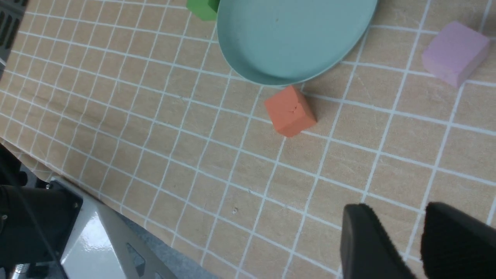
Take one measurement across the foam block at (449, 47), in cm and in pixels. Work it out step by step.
True size ≈ 4.1 cm
Edges: (435, 37), (475, 67)
Size in the image = √((475 - 435)² + (67 - 37)²) = 50 px
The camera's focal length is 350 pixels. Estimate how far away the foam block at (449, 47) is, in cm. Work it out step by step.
Depth = focal length × true size / size in the image = 350 × 4.1 / 50 = 28.7 cm
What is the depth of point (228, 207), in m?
0.39
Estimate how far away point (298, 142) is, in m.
0.37
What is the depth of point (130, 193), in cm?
46.4
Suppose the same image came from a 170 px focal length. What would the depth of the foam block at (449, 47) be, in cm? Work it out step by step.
Depth = focal length × true size / size in the image = 170 × 4.1 / 50 = 13.9 cm
